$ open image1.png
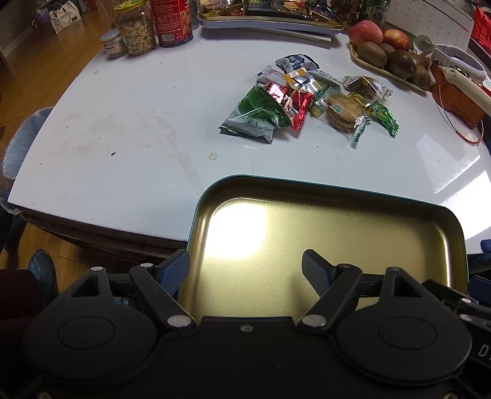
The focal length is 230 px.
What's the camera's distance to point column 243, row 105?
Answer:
0.256m.
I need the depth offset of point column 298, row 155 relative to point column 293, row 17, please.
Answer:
-0.073m.
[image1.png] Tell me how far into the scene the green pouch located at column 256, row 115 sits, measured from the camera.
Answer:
0.246m.
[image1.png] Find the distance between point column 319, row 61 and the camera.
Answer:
0.353m.
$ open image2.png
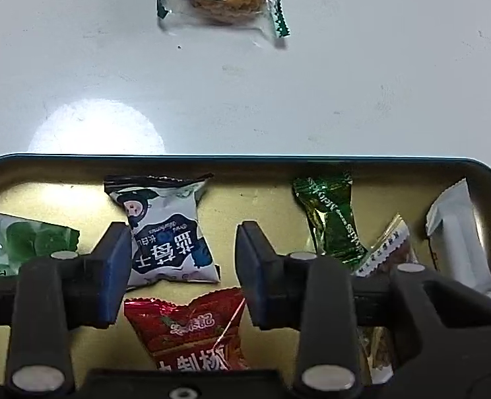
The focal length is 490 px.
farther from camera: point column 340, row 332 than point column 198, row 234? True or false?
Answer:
False.
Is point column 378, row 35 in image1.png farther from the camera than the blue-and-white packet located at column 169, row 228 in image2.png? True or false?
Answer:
True.
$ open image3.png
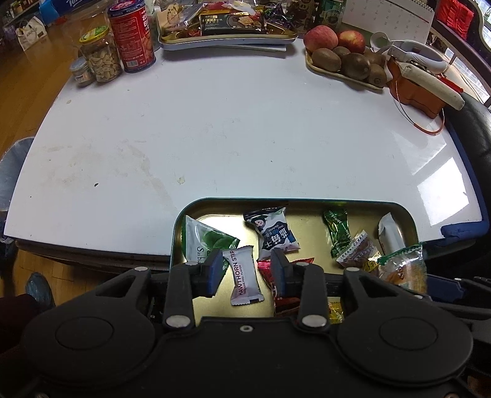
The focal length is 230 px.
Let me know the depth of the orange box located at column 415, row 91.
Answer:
0.373m.
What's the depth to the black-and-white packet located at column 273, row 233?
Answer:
0.246m.
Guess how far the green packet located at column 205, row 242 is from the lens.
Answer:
0.240m.
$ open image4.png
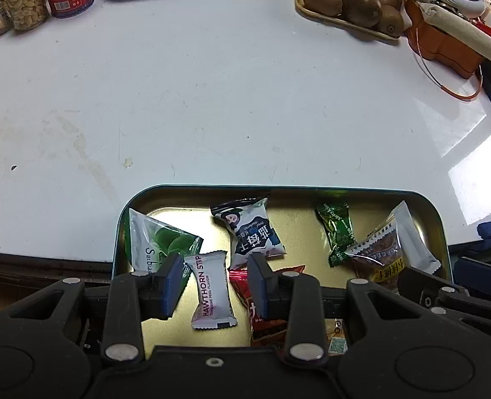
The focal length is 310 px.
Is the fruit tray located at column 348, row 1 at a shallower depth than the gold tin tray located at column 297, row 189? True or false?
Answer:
False.
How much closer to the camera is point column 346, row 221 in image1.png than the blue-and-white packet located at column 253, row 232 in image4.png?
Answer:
0.034m.
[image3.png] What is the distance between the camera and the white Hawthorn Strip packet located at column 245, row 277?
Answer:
0.237m.
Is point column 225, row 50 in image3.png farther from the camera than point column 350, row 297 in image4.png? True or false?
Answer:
True.
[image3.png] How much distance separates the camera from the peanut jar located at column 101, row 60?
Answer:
0.329m.
